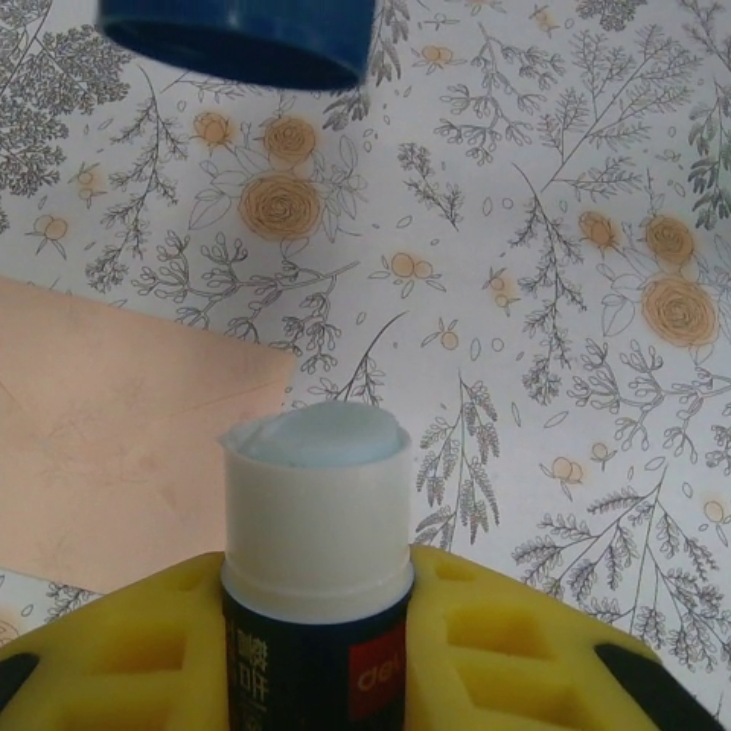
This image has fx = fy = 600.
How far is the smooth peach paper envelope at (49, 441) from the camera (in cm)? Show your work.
Physical size ≈ 11.1 cm
Edge pixels: (16, 570), (87, 300)
Apparent size = √((87 − 16)² + (570 − 300)²) = 279 px
Distance from the camera = focal length × physical size / apparent size = 600 × 11.1 / 279 = 23.9 cm
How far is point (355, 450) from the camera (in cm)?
6.5
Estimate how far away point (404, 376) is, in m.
0.26
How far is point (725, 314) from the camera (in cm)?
29.1
